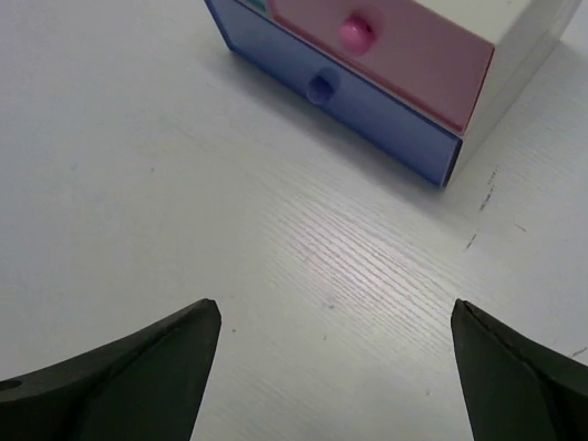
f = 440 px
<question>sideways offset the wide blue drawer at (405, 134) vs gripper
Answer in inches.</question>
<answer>1.6 inches right.</answer>
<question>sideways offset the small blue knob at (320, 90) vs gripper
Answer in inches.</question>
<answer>0.8 inches left.</answer>
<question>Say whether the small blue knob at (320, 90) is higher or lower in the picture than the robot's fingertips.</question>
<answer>Higher.</answer>
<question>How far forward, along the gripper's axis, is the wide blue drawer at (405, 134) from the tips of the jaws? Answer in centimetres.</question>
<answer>17.4 centimetres.</answer>
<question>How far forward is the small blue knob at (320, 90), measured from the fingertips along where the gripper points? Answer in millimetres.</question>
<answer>213 millimetres.</answer>
